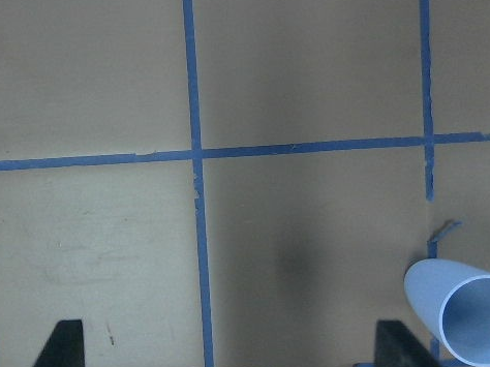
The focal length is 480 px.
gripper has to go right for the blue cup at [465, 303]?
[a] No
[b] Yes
b

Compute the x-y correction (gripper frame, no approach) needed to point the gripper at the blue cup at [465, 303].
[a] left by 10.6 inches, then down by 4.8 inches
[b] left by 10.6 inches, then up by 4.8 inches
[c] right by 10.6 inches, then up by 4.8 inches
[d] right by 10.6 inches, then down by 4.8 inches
d

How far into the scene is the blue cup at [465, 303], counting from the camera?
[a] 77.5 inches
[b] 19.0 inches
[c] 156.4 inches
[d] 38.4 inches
b

